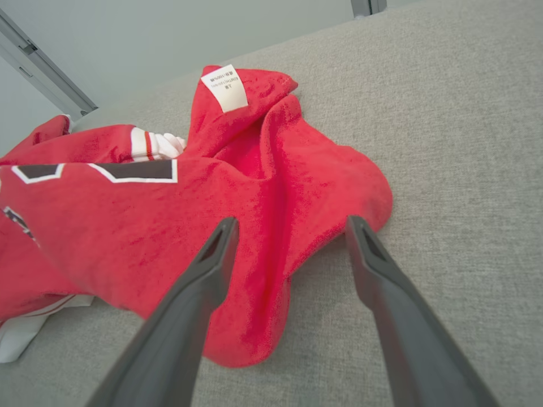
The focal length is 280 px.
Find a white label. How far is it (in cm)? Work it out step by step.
Position in the image: (222, 81)
Edge pixels: (216, 70), (234, 109)
Span in the image = √((234 − 216)² + (109 − 70)²) = 43 px
Actual span ≈ 3.1 cm
Distance = focal length × actual span ÷ span in the image = 280 × 3.1 ÷ 43 = 20.2 cm
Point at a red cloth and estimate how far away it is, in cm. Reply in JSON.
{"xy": [119, 229], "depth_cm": 14.3}
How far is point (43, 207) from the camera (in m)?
0.139
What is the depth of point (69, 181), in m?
0.141
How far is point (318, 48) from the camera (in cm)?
30.9
